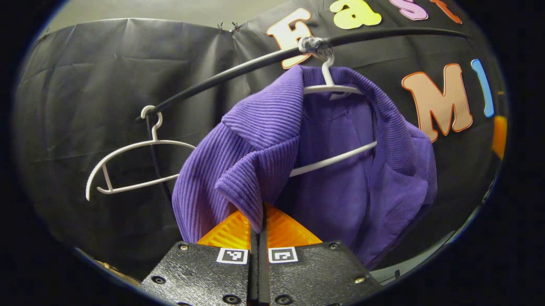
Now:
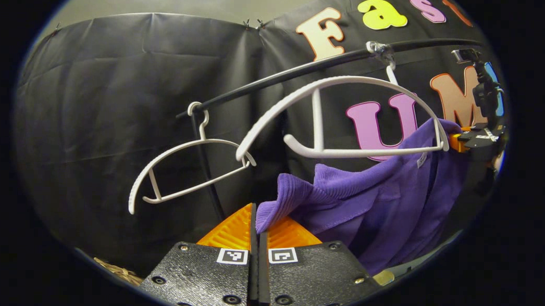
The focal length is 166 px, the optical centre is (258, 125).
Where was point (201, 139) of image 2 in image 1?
[153, 140]
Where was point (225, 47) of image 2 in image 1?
[195, 51]
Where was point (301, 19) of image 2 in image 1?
[273, 21]
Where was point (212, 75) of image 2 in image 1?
[178, 79]
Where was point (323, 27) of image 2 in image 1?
[293, 29]
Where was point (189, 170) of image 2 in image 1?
[153, 171]
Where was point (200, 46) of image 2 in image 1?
[170, 50]
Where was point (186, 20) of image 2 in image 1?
[160, 24]
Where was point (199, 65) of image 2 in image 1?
[166, 69]
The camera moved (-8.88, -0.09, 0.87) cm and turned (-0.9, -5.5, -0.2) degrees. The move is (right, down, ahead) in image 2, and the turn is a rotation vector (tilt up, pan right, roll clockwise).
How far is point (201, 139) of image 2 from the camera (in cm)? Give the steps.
Match in image 1: (153, 140)
Lens distortion: too large to triangulate
Depth by eye: about 33.5 cm
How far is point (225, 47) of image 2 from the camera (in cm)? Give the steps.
Match in image 1: (195, 51)
Lens distortion: too large to triangulate
Depth by eye: about 76.5 cm
